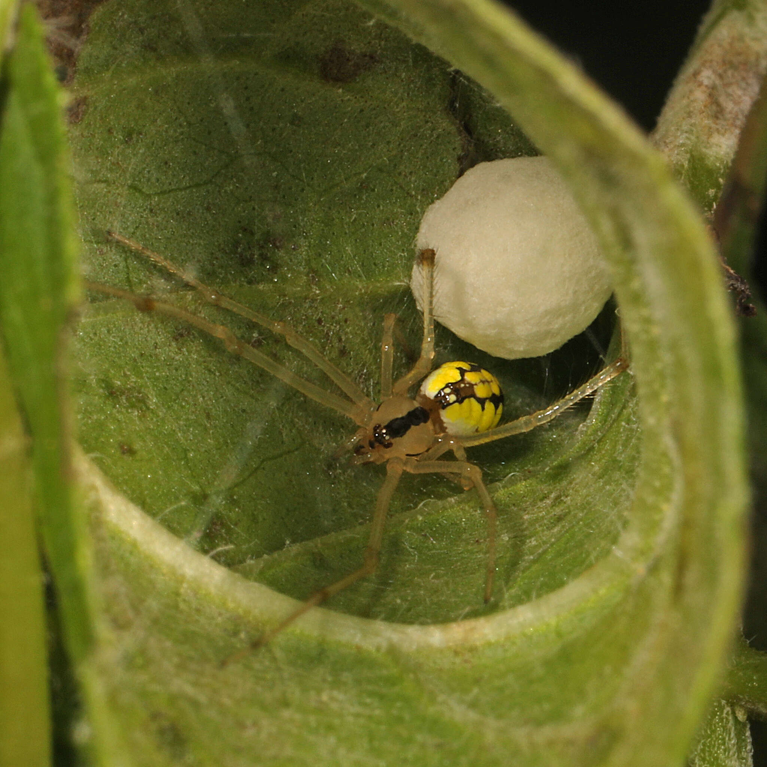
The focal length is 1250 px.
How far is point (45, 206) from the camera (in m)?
0.023
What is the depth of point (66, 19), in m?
0.033
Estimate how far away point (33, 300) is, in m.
0.024
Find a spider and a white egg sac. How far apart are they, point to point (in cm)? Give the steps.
Spider: at (388, 420), depth ≈ 4.0 cm
White egg sac: at (513, 260), depth ≈ 3.5 cm
Offset across the image ≈ 0.6 cm
Depth offset = 4.0 − 3.5 = 0.5 cm
Distance = √(offset across the image² + depth offset²) = √(0.6² + 0.5²) = 0.8 cm
